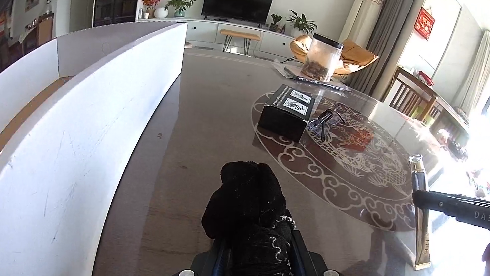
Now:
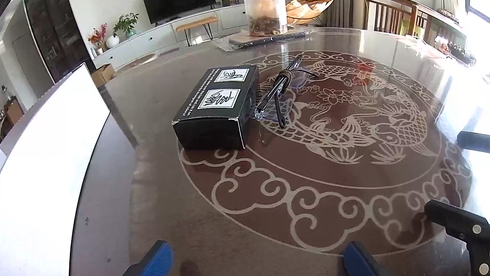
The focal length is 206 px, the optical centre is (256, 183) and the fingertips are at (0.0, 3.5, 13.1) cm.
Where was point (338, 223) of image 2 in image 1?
[347, 200]
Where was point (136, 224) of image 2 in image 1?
[216, 153]
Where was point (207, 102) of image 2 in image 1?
[289, 105]
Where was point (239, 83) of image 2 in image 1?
[306, 103]
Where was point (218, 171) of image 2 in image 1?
[282, 147]
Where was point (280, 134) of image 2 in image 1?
[319, 144]
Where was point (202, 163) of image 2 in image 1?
[271, 138]
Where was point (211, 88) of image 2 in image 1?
[289, 98]
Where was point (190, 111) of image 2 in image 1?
[278, 104]
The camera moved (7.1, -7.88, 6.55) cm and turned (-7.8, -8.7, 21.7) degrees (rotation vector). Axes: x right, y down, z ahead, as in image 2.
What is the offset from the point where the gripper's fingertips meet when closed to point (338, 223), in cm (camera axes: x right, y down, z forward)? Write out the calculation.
In image 1: (347, 200)
Lens distortion: small
With the camera's turn undone = (347, 200) rotated by (7.8, 8.7, -21.7) degrees = (382, 128)
Shift in y = 128 - 223 = -95 px
Pixels from centre = 128 - 183 = -55 px
Depth = (focal length * move down - pixels from centre * move ahead) / shift = (206 * (-7.88) - (-55) * 6.55) / (-95) = (-1623.28 - (-360.25)) / (-95) = -1263.03 / (-95) = 13.3 cm
Right of the camera ≈ 5.7 cm
Down from the camera ≈ 2.8 cm
Offset = (right, down, depth) - fingertips = (5.7, 2.8, 13.3) - (0.0, 3.5, 13.1) = (5.7, -0.7, 0.2) cm
If I closed now, would that point be between the fingertips? no
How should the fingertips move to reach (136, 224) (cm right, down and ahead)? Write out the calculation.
In image 1: (216, 153)
Lens distortion: too large to triangulate
Depth by eye ≈ 13.9 cm
Right of the camera ≈ -9.4 cm
Down from the camera ≈ 3.2 cm
Offset = (right, down, depth) - fingertips = (-9.4, 3.2, 13.9) - (0.0, 3.5, 13.1) = (-9.4, -0.3, 0.8) cm
If I closed now, would that point be between the fingertips? no
